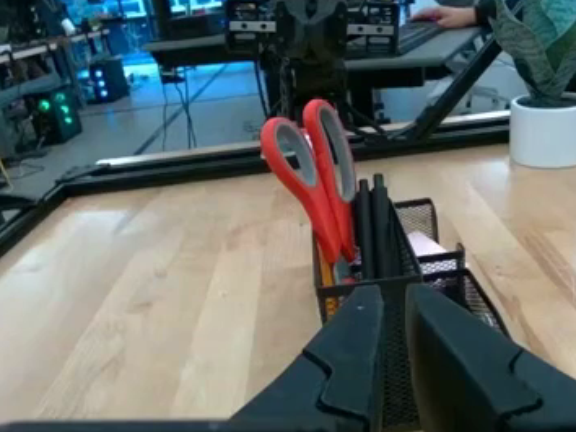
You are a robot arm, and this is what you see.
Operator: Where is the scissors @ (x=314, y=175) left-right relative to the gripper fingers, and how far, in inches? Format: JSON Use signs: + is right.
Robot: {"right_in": -1.0}
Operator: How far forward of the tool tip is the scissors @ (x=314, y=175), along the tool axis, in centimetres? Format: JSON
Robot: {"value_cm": 20.7}
